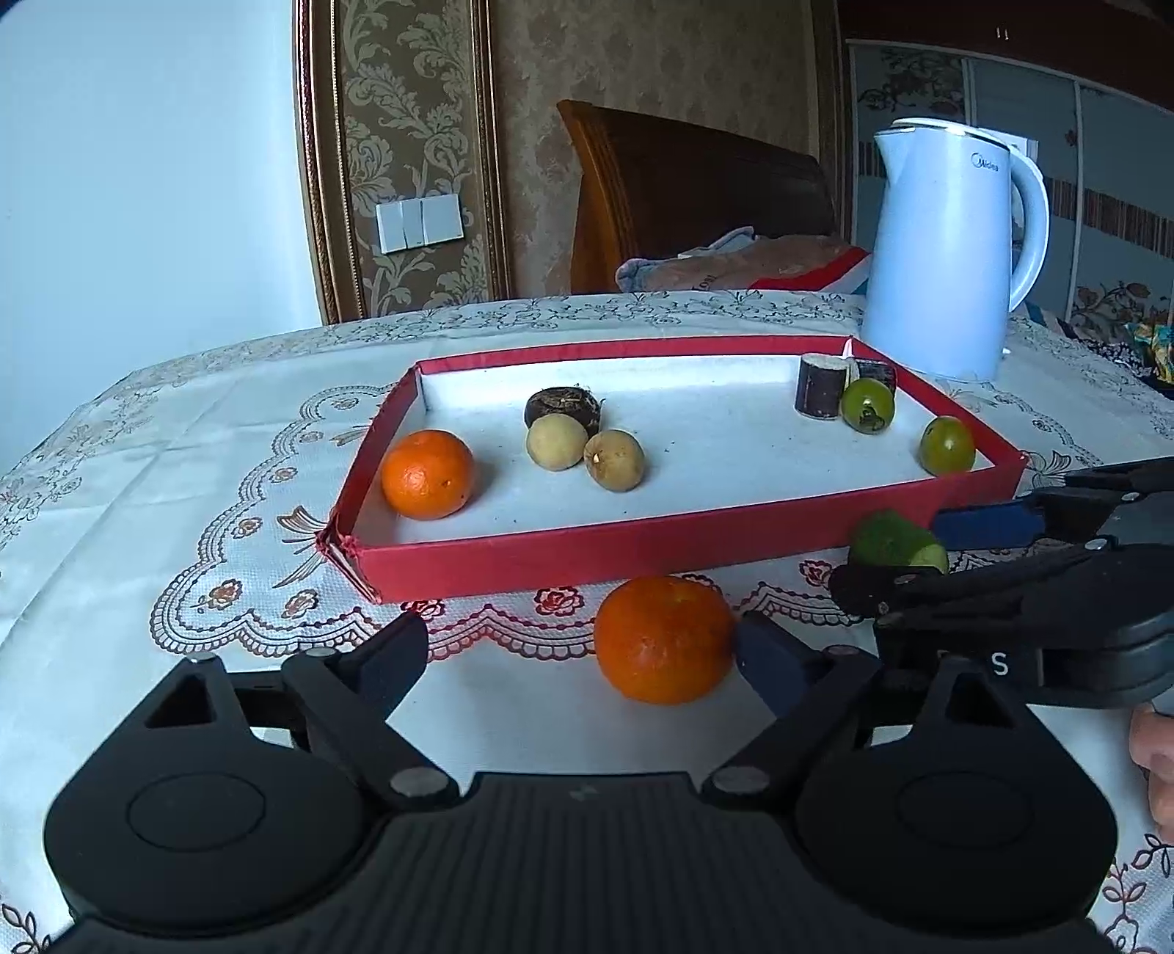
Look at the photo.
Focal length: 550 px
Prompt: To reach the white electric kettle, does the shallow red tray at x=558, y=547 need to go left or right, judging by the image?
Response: Right.

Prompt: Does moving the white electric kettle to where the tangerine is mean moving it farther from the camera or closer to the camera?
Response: Closer.

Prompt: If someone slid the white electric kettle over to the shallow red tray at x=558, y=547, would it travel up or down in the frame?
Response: Down.

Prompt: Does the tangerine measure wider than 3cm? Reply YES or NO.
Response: YES.

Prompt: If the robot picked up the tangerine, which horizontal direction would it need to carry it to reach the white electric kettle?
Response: Right.

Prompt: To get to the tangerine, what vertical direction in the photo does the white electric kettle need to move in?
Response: Down.

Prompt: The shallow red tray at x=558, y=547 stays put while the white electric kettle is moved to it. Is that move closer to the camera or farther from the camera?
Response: Closer.

